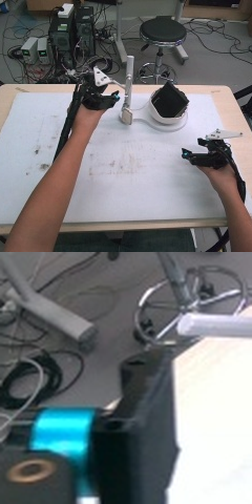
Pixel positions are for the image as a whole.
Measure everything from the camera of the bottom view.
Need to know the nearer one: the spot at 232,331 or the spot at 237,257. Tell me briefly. That would be the spot at 232,331.
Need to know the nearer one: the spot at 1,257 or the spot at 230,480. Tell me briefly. That would be the spot at 230,480.
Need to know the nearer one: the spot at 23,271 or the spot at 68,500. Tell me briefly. That would be the spot at 68,500.
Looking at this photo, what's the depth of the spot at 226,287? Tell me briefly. Somewhere near 4.5 feet.
